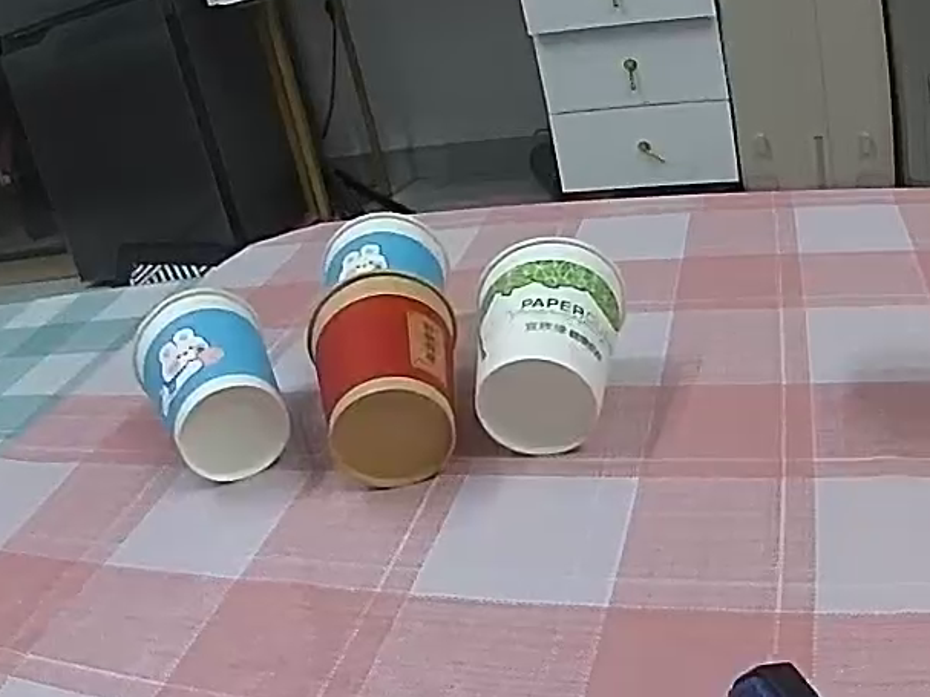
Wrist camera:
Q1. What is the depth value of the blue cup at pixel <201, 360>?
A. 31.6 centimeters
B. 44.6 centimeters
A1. B

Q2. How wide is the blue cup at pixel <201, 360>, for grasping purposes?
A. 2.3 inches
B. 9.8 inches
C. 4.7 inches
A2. A

